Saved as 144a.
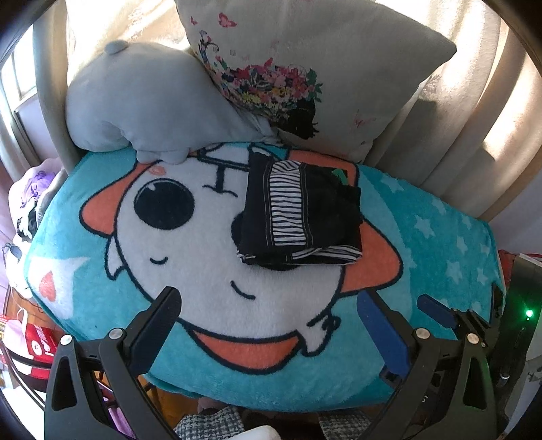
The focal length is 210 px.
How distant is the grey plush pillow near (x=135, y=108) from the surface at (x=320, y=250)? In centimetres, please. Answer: 34.3 centimeters
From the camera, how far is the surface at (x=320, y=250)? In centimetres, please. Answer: 25.2 centimeters
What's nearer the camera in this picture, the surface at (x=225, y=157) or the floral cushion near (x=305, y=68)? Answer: The floral cushion near (x=305, y=68)
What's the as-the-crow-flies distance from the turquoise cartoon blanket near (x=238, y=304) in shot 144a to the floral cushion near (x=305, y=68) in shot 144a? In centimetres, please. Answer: 28.5 centimeters
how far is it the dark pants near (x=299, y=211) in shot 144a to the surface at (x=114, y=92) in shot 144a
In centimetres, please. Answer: 34.2 centimeters
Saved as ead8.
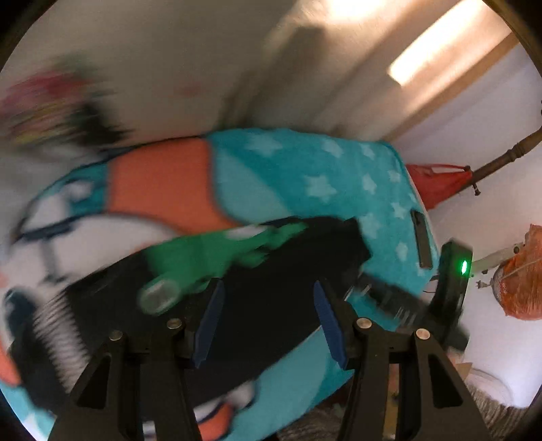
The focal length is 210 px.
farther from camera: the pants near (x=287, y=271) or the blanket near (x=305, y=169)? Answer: The blanket
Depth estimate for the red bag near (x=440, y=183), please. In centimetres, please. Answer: 56.7 centimeters
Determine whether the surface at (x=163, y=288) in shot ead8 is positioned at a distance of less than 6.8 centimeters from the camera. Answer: Nope
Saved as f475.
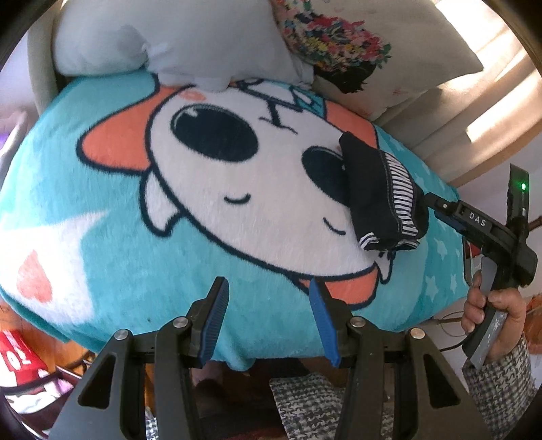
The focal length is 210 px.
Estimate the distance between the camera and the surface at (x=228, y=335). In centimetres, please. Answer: 15.1 centimeters
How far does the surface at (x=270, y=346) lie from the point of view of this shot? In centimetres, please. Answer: 16.4 centimeters
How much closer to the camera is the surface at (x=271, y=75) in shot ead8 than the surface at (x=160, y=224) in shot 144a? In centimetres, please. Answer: 3.9 centimeters
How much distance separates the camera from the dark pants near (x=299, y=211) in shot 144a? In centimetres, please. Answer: 22.9 centimeters
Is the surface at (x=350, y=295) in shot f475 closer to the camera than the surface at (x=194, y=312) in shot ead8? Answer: Nope
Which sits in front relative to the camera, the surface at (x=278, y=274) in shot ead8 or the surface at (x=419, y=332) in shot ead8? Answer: The surface at (x=419, y=332) in shot ead8
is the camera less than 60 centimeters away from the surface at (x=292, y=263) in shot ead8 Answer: Yep
